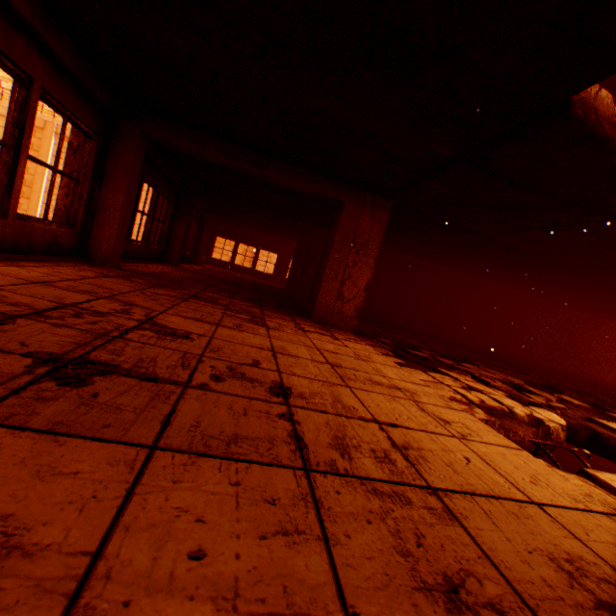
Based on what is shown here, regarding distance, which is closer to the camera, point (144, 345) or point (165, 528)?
point (165, 528)

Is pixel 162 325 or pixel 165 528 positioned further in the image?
pixel 162 325

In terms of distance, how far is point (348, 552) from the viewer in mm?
856

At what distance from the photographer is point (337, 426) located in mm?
1626

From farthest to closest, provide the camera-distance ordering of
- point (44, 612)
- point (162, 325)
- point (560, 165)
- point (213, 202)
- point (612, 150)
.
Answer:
1. point (213, 202)
2. point (560, 165)
3. point (612, 150)
4. point (162, 325)
5. point (44, 612)

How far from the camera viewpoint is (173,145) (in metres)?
5.37

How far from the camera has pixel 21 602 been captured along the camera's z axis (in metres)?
0.55

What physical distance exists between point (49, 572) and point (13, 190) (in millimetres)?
4449

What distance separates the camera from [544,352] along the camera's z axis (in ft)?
43.8

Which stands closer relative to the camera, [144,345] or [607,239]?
[144,345]

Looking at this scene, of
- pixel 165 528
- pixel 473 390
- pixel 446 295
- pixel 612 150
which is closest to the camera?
pixel 165 528

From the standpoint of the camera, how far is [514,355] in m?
13.1

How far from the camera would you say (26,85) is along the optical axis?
3363 millimetres

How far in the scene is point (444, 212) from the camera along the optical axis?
593cm

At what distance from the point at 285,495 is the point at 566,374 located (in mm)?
13992

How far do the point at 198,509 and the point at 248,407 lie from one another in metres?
0.70

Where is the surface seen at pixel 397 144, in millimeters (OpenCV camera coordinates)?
(1122, -2056, 3881)

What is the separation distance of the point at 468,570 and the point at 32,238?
533 centimetres

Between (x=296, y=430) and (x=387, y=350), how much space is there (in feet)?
13.6

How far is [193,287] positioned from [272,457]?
522 centimetres

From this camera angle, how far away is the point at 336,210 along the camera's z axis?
25.9ft

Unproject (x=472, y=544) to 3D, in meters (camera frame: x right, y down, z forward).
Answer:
(0.55, 0.79, 1.03)

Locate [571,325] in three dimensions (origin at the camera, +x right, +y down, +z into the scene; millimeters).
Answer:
(11478, 776, 13430)
